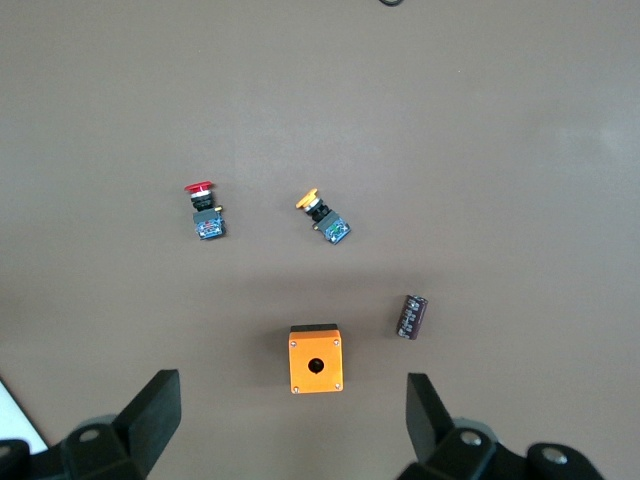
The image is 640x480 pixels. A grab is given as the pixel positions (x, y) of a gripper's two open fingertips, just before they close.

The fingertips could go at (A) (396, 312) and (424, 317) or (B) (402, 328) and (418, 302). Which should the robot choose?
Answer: A

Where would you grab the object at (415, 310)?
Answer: [[395, 310], [424, 319]]

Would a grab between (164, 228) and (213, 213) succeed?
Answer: No

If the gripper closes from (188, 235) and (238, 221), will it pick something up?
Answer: Yes

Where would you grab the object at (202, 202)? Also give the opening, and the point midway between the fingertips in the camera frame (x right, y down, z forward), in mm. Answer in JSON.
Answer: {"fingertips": [[189, 214], [229, 204]], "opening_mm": 60, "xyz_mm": [-162, -46, 556]}

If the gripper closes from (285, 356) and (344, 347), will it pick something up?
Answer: Yes

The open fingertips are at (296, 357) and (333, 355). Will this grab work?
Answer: No

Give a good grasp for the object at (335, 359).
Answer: [[284, 358], [346, 354]]

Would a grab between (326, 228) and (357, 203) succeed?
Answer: No

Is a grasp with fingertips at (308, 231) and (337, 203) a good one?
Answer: Yes

